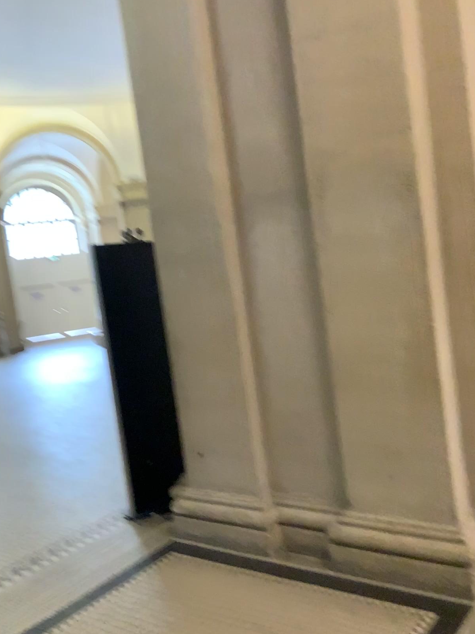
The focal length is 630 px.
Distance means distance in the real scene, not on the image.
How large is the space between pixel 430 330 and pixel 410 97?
996 millimetres

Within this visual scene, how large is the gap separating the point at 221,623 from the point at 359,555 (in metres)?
0.72

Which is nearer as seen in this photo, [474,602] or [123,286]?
[474,602]

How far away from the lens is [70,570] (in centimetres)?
348

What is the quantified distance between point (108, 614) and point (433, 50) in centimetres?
293

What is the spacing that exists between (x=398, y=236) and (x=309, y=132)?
0.66m

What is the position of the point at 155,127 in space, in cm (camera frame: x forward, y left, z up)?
(346, 45, 104)

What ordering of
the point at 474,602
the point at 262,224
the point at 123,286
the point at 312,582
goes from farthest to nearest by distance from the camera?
the point at 123,286, the point at 262,224, the point at 312,582, the point at 474,602

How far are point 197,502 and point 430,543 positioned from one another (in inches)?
54.8

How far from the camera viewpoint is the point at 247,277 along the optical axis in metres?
3.36

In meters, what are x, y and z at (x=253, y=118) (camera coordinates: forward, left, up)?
(3.21, -0.08, 1.02)

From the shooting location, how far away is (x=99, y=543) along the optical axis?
379 centimetres

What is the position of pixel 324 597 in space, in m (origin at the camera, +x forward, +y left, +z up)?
(2.85, -0.40, -1.28)

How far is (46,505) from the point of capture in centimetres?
458

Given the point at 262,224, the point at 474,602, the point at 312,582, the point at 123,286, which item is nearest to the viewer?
the point at 474,602

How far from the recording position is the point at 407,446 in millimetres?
2823

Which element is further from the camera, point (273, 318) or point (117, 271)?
point (117, 271)

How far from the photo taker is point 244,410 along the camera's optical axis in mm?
3402

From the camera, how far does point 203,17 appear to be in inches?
128

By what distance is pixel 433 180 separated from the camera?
8.95 feet

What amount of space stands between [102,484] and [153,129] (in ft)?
9.06

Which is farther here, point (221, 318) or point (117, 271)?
point (117, 271)

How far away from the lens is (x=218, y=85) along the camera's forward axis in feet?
10.8
